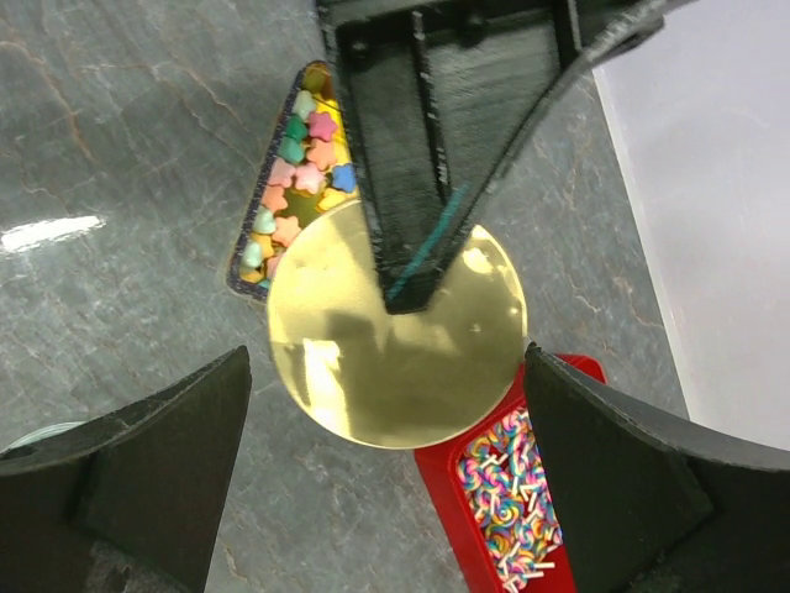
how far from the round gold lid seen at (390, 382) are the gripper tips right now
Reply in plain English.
It measures 0.006 m.
